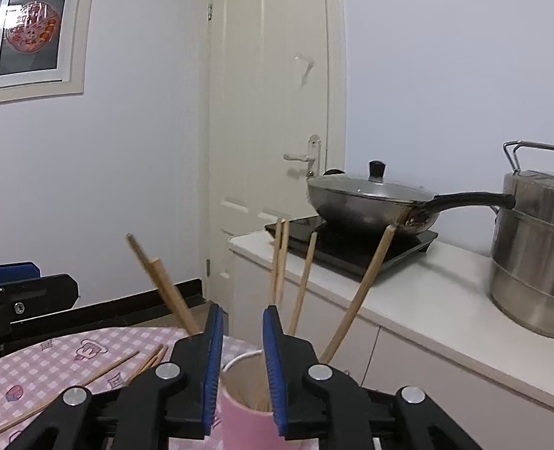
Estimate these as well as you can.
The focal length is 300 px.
Operator: The surface at column 181, row 229 and the surface at column 275, row 186: which of them is farther from the lens?
Robot: the surface at column 181, row 229
Operator: The surface at column 367, row 6 and the surface at column 57, row 102: which of them is farther from the lens?
Robot: the surface at column 57, row 102
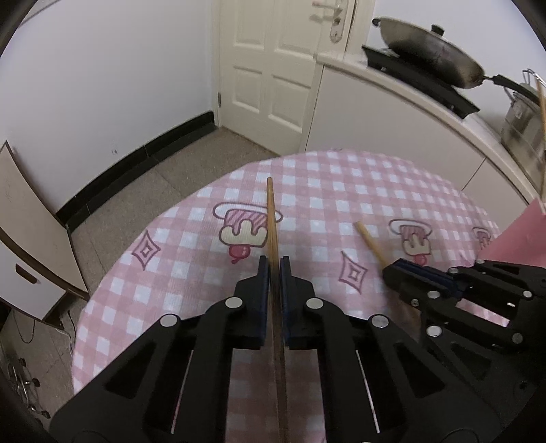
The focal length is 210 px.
Operator: The surface at column 325, row 156 and the surface at column 353, row 61: which of them is farther from the lens?
Robot: the surface at column 353, row 61
Operator: The surface at column 221, row 298 and the surface at column 407, row 254: which of them is farther from the lens?
Robot: the surface at column 407, row 254
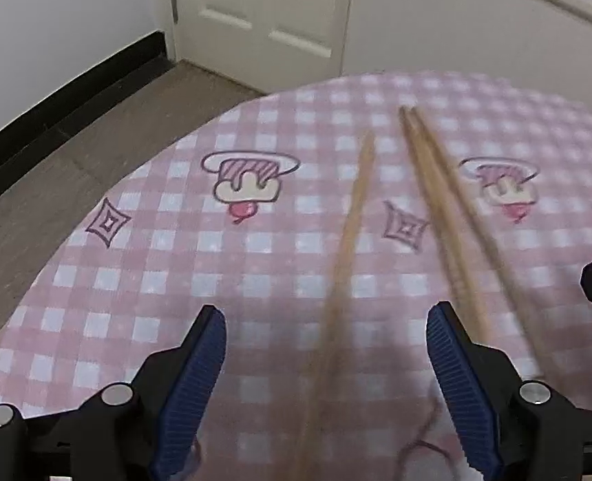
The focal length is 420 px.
Operator: The surface at column 576, row 179 and the surface at column 513, row 470: which of them is farther from the lens?
Robot: the surface at column 576, row 179
Operator: The surface at column 69, row 60 and the surface at column 375, row 348: which of them is farther from the lens?
Robot: the surface at column 69, row 60
